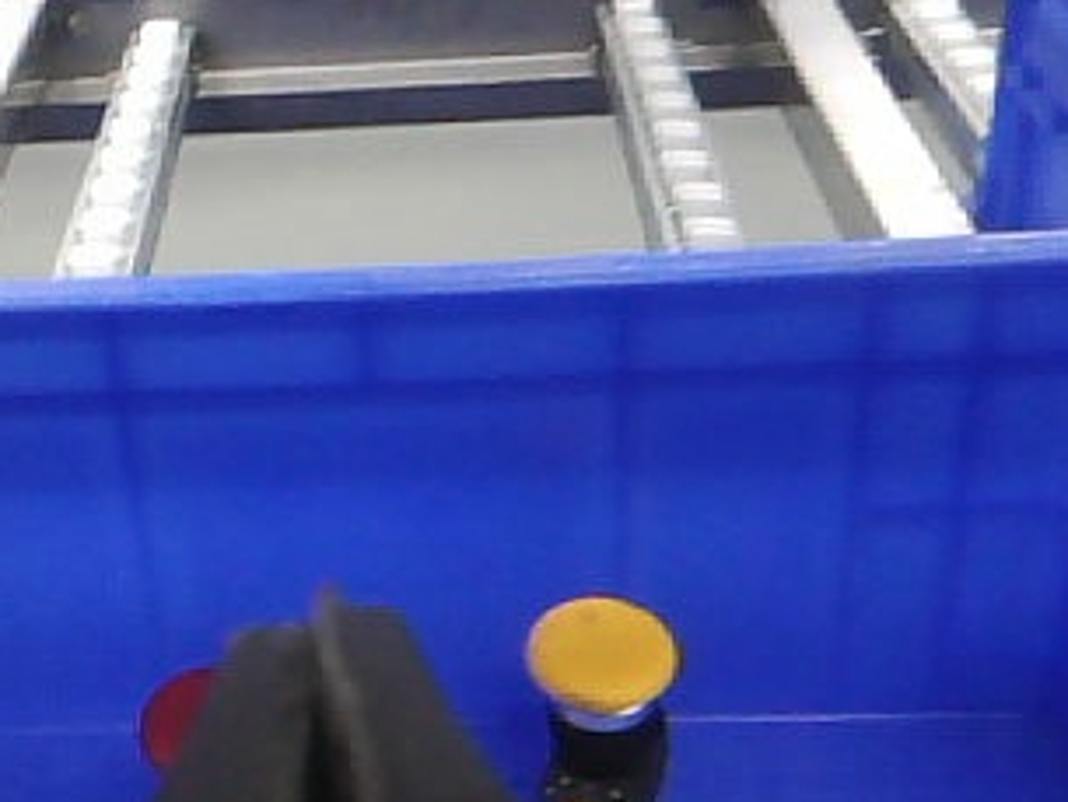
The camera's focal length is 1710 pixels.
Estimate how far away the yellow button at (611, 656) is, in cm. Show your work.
Physical size: about 3.8 cm
Opposite edges: (526, 656), (677, 656)
Size in pixels = 677 - 526 = 151 px
Depth = focal length * physical size / size in pixels = 1710 * 3.8 / 151 = 43.0 cm
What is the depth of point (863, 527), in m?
0.480
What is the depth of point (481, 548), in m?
0.491
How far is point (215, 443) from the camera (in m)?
0.477
